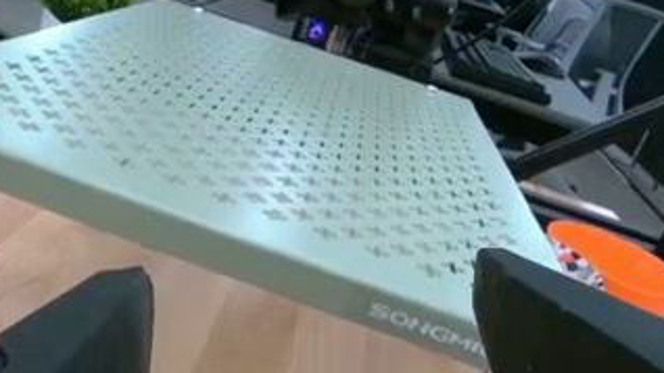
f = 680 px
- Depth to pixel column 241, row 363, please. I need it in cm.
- 38.9 cm
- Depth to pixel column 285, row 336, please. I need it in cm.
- 43.1 cm
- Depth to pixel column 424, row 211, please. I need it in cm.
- 25.2 cm
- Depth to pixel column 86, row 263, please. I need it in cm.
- 41.3 cm
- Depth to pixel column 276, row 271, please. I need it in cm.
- 18.8 cm
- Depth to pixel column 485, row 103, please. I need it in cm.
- 111.8 cm
